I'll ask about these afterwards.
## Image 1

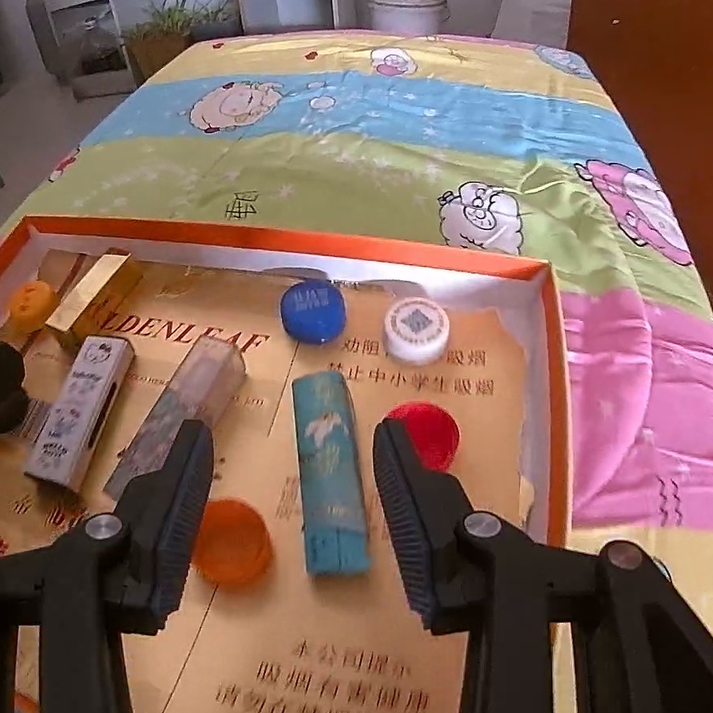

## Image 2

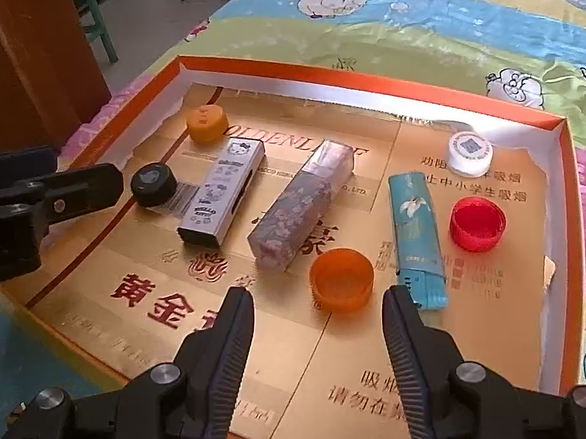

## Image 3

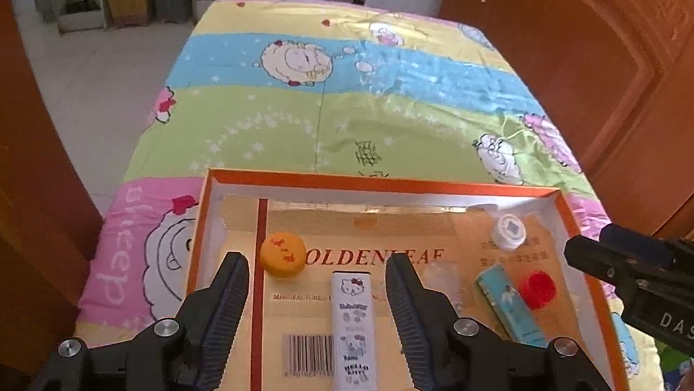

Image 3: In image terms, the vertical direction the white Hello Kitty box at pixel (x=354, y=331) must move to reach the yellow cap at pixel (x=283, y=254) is up.
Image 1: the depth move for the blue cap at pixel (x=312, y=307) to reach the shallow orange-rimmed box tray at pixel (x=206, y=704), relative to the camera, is closer
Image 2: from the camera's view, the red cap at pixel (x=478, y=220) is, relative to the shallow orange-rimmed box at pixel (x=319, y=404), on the right.
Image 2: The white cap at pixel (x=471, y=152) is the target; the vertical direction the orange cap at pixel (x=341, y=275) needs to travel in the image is up.
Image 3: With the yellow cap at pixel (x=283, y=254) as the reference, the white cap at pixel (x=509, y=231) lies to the right in the picture.
